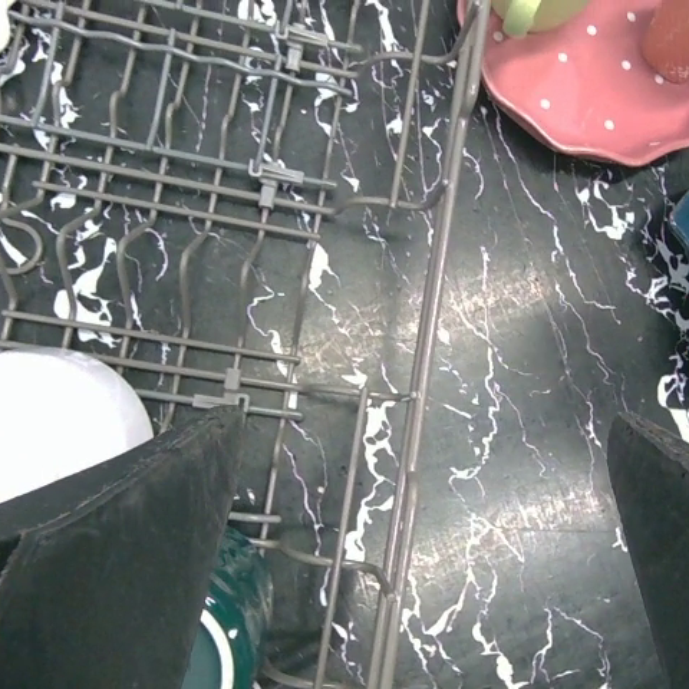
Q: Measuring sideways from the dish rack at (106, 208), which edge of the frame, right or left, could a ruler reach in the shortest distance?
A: left
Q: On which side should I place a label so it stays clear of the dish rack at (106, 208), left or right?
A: right
